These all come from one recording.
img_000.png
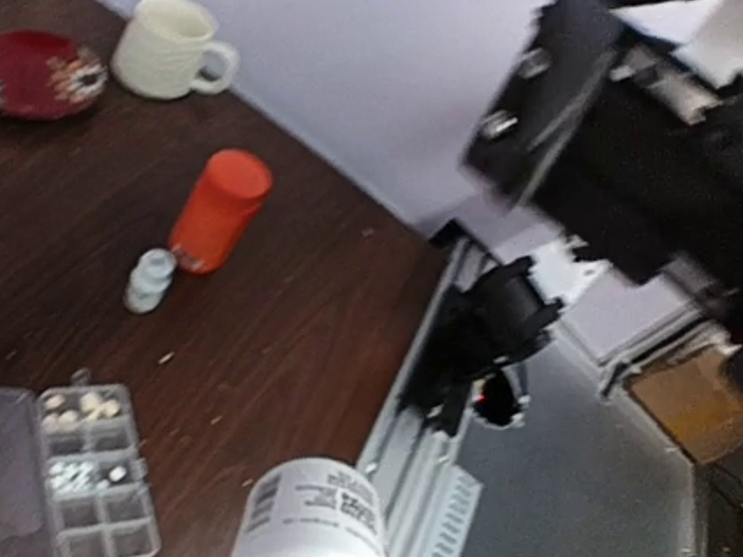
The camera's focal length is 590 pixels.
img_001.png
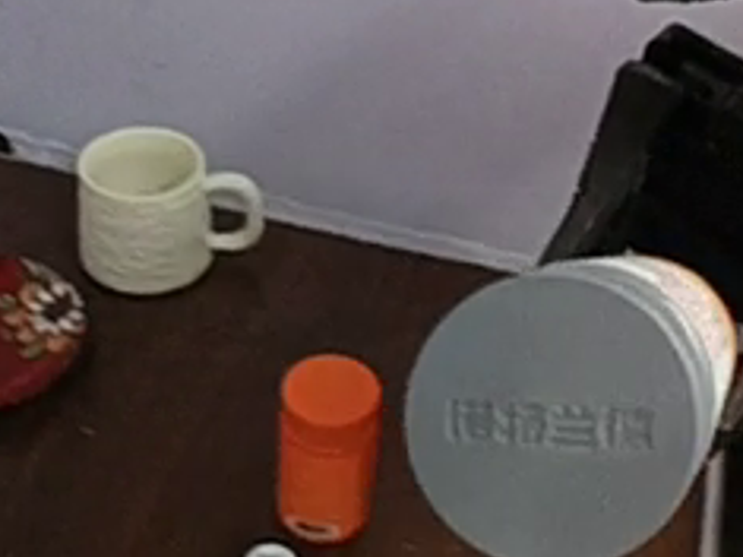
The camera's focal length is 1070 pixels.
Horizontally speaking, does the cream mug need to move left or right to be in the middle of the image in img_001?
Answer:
right
